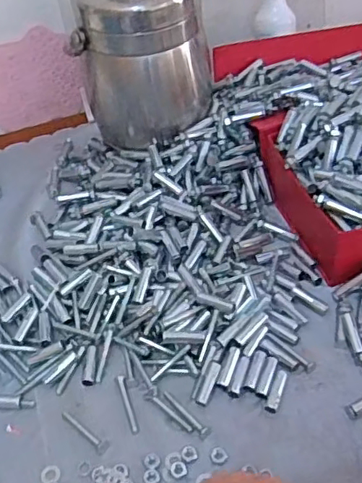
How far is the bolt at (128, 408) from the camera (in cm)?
51.7
